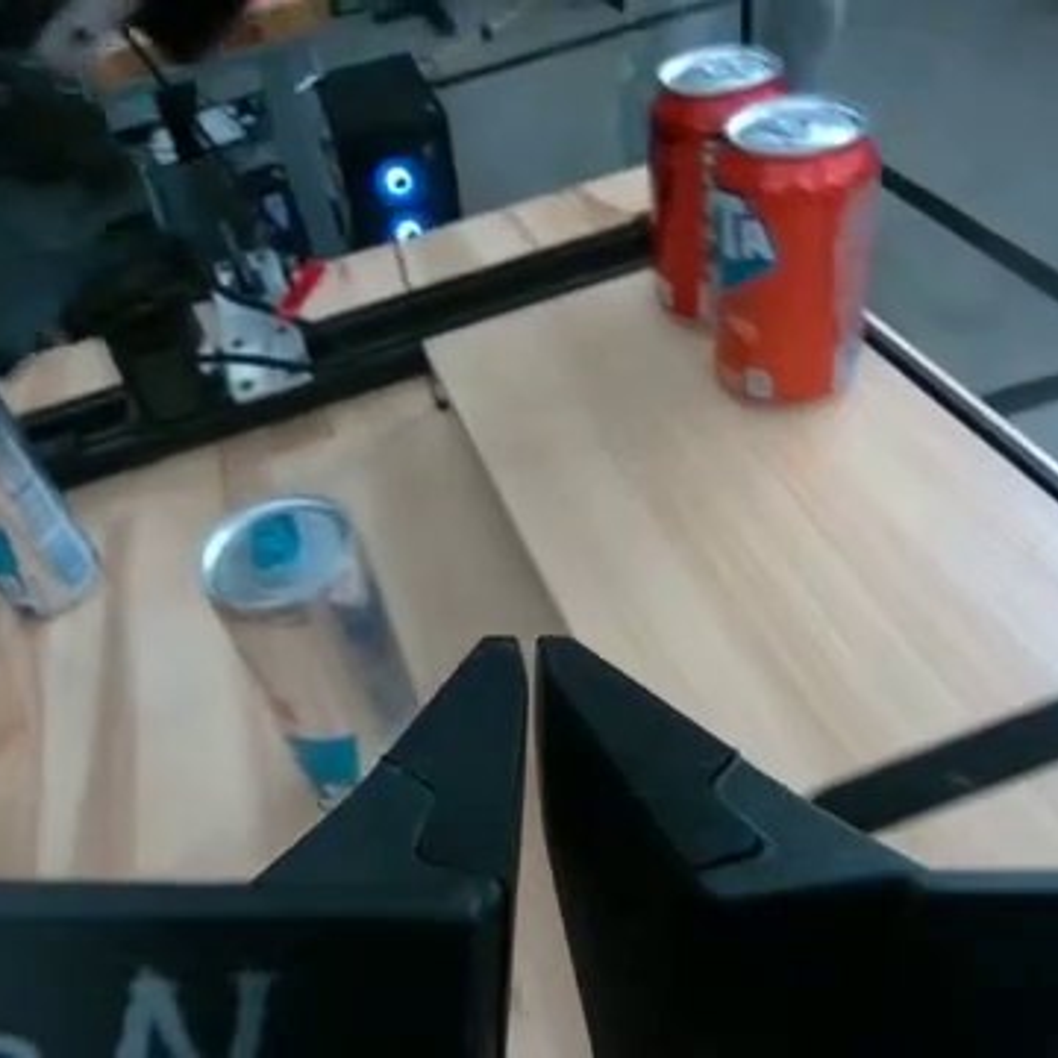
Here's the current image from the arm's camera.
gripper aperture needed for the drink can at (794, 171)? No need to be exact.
Approx. 6 centimetres

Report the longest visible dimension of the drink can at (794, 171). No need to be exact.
Approx. 13 centimetres

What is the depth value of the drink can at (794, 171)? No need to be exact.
Approx. 36 centimetres

